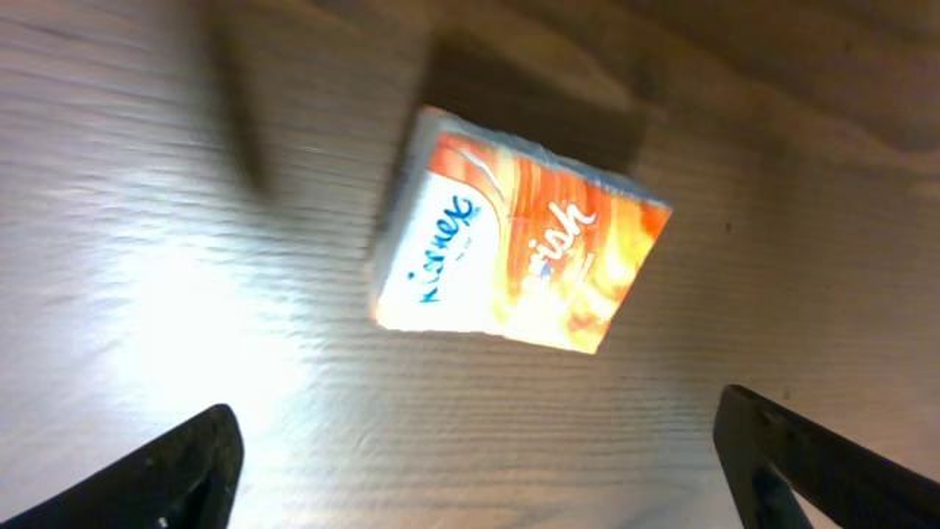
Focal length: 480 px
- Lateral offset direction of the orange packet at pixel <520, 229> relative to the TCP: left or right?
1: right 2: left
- 1: right
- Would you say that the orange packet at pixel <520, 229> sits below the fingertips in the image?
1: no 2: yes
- 1: no
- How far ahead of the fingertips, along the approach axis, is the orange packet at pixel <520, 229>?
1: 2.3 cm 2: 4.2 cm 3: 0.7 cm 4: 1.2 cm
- 2: 4.2 cm
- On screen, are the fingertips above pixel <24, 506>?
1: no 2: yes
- 2: yes
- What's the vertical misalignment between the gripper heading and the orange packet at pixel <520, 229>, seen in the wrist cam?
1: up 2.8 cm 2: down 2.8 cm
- 1: up 2.8 cm
